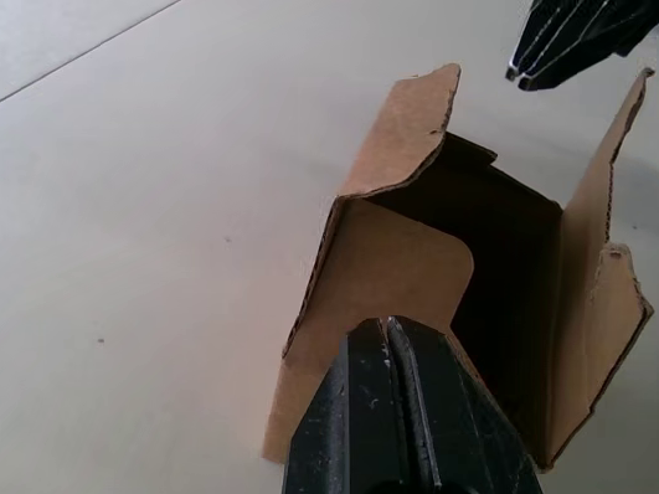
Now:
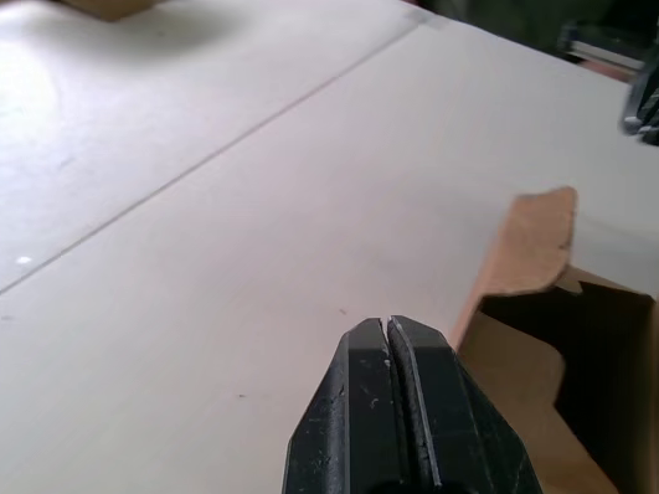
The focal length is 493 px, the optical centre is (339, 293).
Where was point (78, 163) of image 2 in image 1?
out of view
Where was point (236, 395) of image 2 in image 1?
[94, 339]
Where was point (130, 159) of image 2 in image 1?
out of view
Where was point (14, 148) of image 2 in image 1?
out of view
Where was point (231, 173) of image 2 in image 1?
[97, 81]
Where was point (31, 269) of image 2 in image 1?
out of view
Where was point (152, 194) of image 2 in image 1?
out of view
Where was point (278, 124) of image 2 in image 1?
[158, 25]
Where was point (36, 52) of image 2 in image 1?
out of view
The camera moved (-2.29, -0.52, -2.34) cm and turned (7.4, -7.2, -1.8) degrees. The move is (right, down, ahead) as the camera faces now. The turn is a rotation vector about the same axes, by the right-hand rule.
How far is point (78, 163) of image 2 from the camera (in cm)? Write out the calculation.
In image 1: out of view, so can't triangulate
Depth by eye ≈ 28.4 cm
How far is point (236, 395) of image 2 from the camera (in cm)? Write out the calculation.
In image 1: (94, 339)
Lens distortion: small
With the camera's turn undone = (94, 339) rotated by (-7.4, 7.2, 1.8) degrees = (161, 394)
Shift in x = 161 − 236 = -75 px
Pixels from centre = 161 − 339 = -178 px
Depth = (focal length × move right − pixels from centre × move ahead) / shift = (493 × (-2.29) − (-178) × (-2.34)) / (-75) = (-1128.97 − 416.52) / (-75) = -1545.49 / (-75) = 20.6 cm
